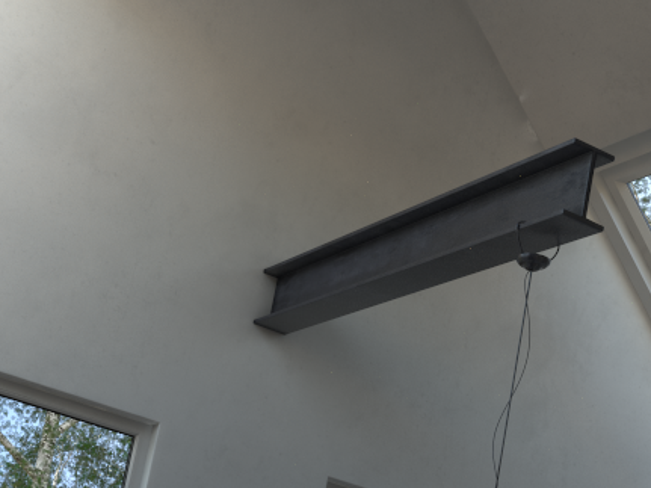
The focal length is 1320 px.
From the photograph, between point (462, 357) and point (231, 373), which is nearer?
point (231, 373)

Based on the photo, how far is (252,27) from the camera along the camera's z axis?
504 centimetres

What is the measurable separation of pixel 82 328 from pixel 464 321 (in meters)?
1.60

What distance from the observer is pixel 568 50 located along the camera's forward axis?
5.38 m

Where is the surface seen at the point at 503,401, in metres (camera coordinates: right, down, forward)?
(0.69, 0.62, 5.29)

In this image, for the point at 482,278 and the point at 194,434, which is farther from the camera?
the point at 482,278

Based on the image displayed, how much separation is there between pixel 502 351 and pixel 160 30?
1798 millimetres

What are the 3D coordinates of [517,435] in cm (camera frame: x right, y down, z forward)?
(75, 75, 529)

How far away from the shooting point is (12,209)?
4.36 m

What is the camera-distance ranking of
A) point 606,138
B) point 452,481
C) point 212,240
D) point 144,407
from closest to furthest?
point 144,407
point 212,240
point 452,481
point 606,138

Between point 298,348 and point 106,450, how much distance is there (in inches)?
32.6

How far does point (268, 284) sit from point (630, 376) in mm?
1724

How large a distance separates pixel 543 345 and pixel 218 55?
173 centimetres

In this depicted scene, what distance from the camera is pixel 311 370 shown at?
485 cm

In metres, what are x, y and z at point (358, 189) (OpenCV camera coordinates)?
(0.12, -0.20, 5.14)

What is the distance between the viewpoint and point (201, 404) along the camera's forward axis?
15.0 feet

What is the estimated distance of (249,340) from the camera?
474 centimetres

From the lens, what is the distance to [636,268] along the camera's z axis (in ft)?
18.8

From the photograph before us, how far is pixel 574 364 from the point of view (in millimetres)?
5526

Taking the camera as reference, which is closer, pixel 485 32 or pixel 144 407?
pixel 144 407

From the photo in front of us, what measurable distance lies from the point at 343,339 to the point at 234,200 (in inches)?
25.5

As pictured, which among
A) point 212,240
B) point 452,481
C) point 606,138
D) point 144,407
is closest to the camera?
point 144,407

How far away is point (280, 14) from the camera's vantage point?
5121mm
